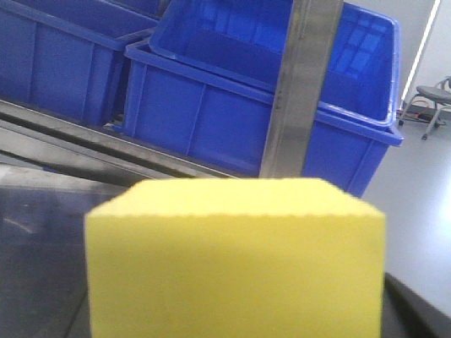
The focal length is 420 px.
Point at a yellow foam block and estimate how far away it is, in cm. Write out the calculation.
Position in the image: (236, 296)
Opposite edges: (89, 291), (382, 291)
Span in pixels = 382 − 89 = 293 px
Real span ≈ 5.6 cm
Distance from the camera = focal length × real span / span in pixels = 420 × 5.6 / 293 = 8.0 cm
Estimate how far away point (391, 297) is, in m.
0.10
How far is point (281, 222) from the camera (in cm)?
7.4
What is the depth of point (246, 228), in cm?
7.5
